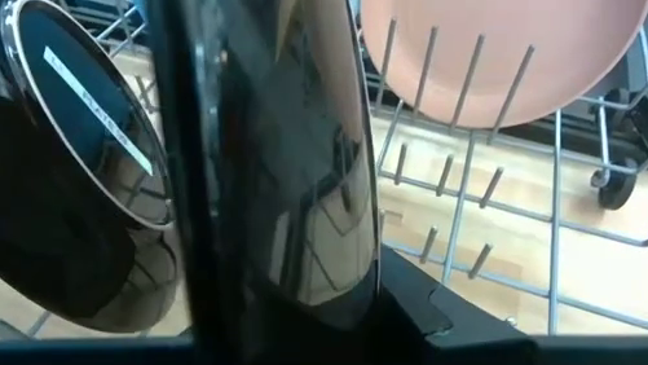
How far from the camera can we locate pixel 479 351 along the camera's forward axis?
0.151 feet

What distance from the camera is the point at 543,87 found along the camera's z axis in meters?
0.335

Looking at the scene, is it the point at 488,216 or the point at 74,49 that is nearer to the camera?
the point at 74,49

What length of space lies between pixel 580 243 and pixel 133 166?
0.329 metres

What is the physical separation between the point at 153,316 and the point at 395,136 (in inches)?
10.37

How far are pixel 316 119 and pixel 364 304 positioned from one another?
0.033 metres

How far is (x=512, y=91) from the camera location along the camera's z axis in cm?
32.8

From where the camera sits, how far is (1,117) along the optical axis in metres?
0.137

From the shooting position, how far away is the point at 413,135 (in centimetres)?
38.6

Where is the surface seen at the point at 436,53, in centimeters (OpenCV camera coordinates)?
(9.2, -10.6, 35.0)

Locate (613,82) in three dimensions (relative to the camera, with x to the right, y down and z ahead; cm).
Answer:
(27.5, -9.6, 41.3)

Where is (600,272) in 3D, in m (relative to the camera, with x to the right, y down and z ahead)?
(0.206, 0.067, 0.325)

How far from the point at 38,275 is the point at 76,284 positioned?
0.58 inches

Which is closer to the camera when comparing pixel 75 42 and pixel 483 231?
pixel 75 42

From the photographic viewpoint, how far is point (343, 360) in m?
0.069

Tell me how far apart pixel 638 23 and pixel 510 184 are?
0.470 ft

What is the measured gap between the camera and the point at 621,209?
359 mm

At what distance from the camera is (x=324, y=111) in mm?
64

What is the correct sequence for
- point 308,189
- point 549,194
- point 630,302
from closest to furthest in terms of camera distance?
point 308,189 → point 630,302 → point 549,194

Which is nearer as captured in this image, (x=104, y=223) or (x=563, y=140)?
(x=104, y=223)

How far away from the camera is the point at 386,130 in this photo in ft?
1.285

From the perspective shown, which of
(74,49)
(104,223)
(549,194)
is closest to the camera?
(104,223)
